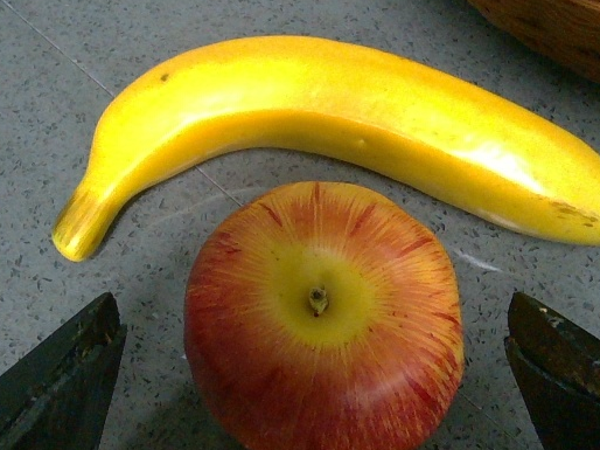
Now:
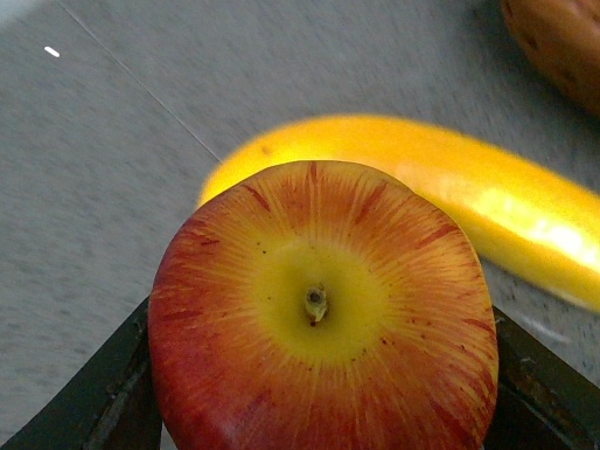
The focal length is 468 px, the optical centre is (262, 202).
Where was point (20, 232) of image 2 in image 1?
out of view
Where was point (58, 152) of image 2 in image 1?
out of view
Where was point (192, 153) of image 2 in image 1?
[89, 96]
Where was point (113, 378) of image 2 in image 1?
on the gripper
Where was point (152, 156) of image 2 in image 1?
[42, 101]
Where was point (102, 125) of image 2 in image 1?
out of view
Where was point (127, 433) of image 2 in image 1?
on the gripper
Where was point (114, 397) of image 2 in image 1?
on the gripper
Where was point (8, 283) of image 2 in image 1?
out of view
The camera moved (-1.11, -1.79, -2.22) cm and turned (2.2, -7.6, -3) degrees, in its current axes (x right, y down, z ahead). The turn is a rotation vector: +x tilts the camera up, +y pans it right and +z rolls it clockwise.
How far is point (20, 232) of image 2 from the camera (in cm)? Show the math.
In image 1: out of view, so can't triangulate
Estimated depth ≈ 23.5 cm
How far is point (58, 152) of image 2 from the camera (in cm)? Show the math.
In image 1: out of view, so can't triangulate
Estimated depth ≈ 25.7 cm
